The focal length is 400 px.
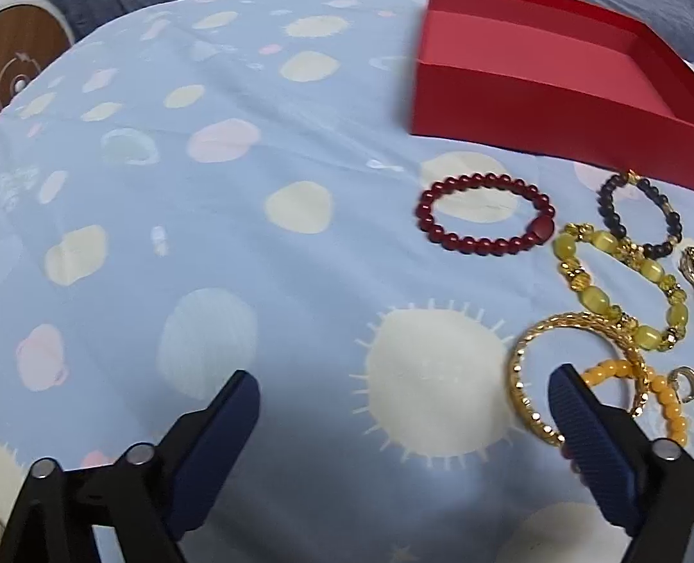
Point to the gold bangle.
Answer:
[529, 375]

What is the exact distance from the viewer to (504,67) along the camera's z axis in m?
0.266

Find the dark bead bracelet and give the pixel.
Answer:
(638, 215)

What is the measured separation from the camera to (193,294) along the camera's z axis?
0.166 m

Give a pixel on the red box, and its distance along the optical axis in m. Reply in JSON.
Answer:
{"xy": [561, 55], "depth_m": 0.286}

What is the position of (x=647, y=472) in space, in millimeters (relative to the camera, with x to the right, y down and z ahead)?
(58, 40, 56)

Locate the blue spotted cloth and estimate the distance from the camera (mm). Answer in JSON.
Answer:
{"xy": [176, 228], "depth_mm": 188}

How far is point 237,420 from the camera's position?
0.101m

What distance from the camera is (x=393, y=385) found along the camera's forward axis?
14.2cm

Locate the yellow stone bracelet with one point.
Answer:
(619, 292)

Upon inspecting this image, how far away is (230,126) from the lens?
232 millimetres

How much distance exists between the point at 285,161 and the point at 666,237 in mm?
223

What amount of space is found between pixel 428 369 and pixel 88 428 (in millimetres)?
146

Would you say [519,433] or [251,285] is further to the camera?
[251,285]

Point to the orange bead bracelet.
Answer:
(662,392)

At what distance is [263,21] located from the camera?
340mm

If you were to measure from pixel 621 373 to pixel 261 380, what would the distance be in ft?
0.479

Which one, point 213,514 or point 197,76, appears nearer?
point 213,514

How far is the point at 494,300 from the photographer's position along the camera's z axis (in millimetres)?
158

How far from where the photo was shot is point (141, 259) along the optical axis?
0.587 feet

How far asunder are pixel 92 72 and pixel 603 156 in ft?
1.578

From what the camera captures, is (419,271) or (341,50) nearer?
(419,271)

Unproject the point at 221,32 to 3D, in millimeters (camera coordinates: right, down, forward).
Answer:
(-138, -250, 332)
